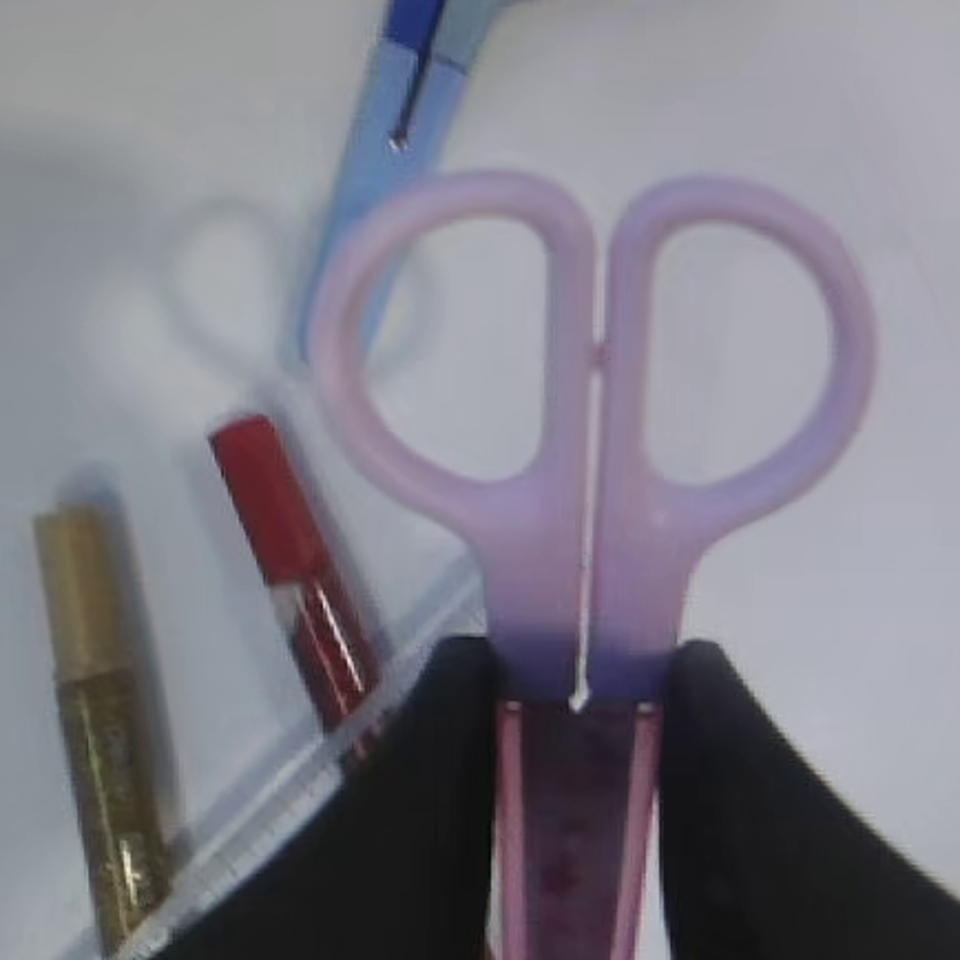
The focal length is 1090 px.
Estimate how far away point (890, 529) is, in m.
0.239
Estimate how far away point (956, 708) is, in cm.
23.8
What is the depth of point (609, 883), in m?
0.126
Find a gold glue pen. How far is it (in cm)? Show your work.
Location: (105, 733)
Edges: (67, 506), (134, 928)
Apparent size = sqrt((134 - 67)**2 + (928 - 506)**2) = 427 px
True size ~ 8.2 cm
Depth = focal length * true size / apparent size = 1090 * 8.2 / 427 = 20.9 cm
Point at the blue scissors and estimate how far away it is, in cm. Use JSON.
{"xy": [428, 49], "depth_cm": 23.4}
